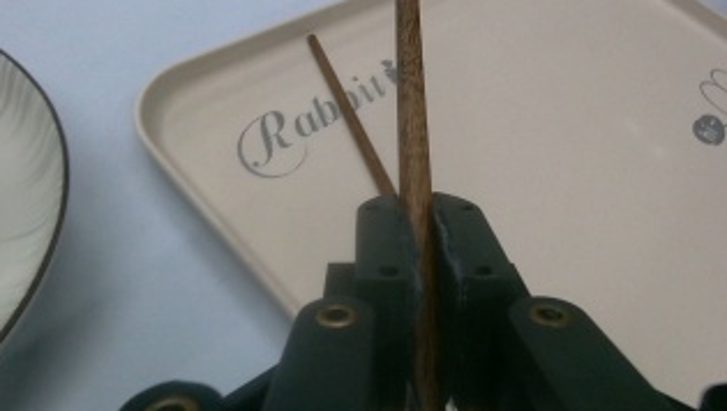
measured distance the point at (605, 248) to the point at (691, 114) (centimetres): 13.3
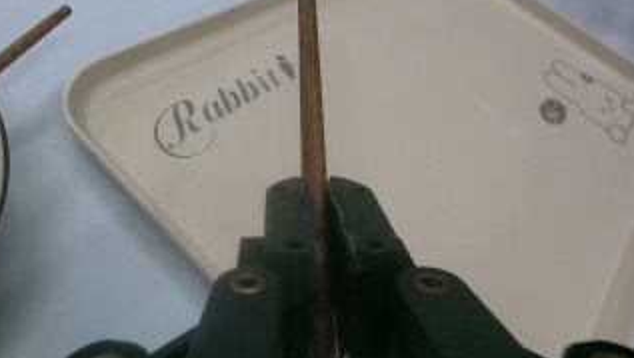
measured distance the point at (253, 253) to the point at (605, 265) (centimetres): 23.5
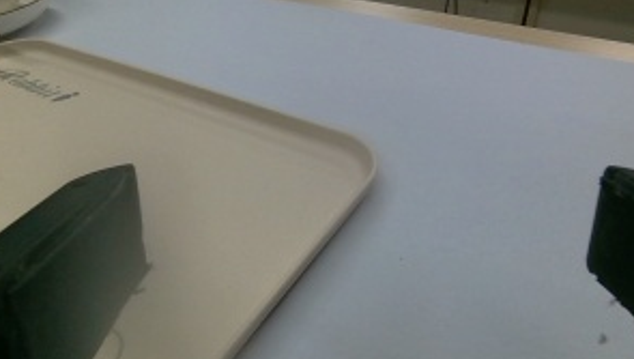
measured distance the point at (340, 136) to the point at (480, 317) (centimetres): 12.9
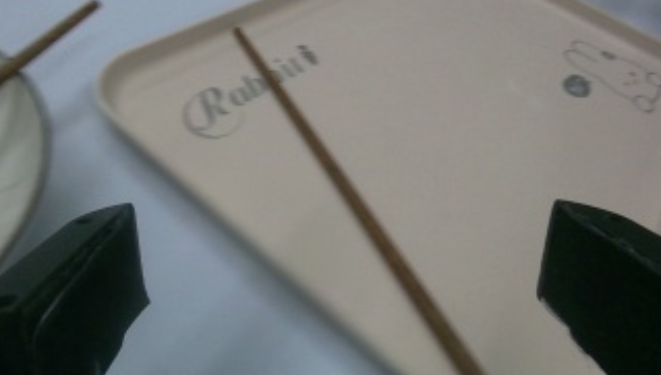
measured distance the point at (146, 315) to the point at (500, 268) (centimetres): 15.1
